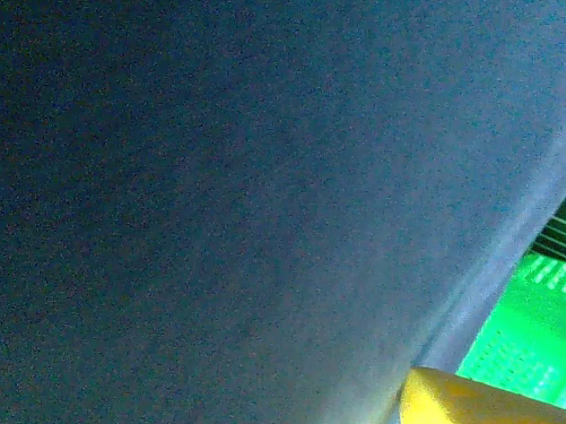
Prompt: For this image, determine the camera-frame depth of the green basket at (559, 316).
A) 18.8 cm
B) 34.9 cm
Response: B) 34.9 cm

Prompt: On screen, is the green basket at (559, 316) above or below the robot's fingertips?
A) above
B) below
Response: A) above

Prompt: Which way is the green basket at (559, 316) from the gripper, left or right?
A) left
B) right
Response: B) right

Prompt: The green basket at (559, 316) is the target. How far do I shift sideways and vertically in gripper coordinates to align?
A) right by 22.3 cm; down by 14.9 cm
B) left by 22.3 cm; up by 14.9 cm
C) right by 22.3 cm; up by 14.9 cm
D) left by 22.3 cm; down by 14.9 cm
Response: A) right by 22.3 cm; down by 14.9 cm

